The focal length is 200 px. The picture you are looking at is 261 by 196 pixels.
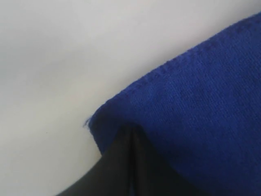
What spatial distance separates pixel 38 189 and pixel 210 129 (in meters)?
0.129

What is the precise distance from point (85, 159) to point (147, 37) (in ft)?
0.297

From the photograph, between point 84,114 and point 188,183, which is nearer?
point 188,183

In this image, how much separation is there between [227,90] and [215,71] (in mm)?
12

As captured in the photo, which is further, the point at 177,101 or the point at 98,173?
the point at 177,101

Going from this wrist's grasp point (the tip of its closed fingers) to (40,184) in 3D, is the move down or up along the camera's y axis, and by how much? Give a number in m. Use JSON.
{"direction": "down", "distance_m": 0.036}

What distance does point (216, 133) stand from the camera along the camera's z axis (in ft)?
0.369

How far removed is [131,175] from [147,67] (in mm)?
64

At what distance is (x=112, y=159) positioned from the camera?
0.268ft

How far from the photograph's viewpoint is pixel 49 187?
14.7cm

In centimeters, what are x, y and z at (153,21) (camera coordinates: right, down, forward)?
(1.5, -4.3, 12.9)

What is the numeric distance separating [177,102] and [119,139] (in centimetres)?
4.0

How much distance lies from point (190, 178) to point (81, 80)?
0.314 feet

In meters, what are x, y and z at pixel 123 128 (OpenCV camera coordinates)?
(-0.004, 0.022, 0.114)

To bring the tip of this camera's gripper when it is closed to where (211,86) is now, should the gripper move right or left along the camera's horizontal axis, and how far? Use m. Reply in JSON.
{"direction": "right", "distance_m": 0.043}

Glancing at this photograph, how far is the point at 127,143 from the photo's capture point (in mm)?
95

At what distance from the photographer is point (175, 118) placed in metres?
0.115

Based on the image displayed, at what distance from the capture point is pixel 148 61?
5.00 inches

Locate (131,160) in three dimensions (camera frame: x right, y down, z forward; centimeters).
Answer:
(0.1, 3.5, 10.0)

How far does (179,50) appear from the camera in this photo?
0.120 m

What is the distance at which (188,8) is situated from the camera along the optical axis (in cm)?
12.1

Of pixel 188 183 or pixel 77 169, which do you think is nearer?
pixel 188 183

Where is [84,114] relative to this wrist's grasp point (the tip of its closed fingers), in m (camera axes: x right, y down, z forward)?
(-0.034, -0.016, 0.022)

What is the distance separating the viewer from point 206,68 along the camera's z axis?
113mm

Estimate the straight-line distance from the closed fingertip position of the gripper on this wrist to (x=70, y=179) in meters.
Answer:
0.056
